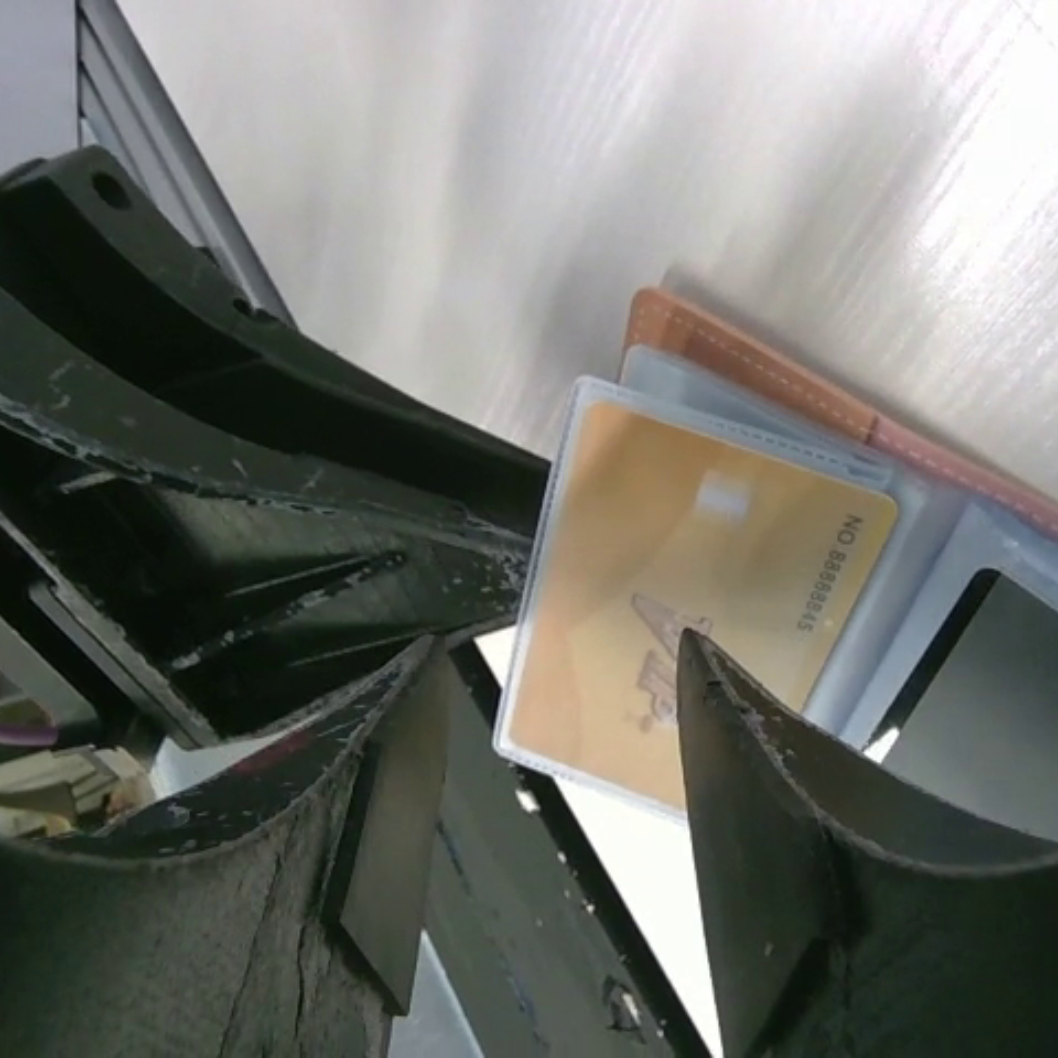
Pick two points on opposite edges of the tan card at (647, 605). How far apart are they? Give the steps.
Actual size ≈ 5.3 cm
Opposite edges: (539, 568), (820, 665)
Apparent size = √((820 - 539)² + (665 - 568)²) = 297 px
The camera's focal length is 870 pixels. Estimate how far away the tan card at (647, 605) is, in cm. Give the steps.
Distance = focal length · actual size / apparent size = 870 · 5.3 / 297 = 15.5 cm
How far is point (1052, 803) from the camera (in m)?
0.127
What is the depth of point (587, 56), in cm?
18.5
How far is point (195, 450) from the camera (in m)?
0.143
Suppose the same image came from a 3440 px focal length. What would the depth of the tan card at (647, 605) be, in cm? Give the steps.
Distance = focal length · actual size / apparent size = 3440 · 5.3 / 297 = 61.4 cm
